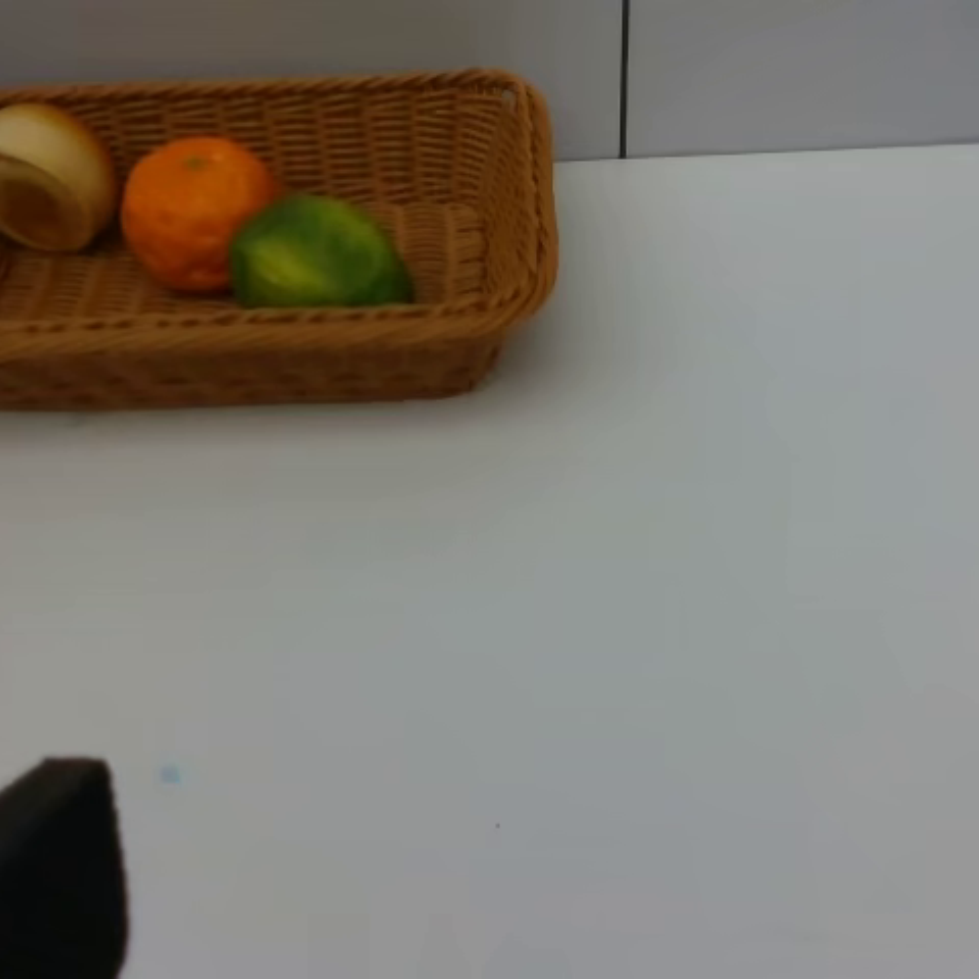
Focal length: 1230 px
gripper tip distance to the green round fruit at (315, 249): 0.42 metres
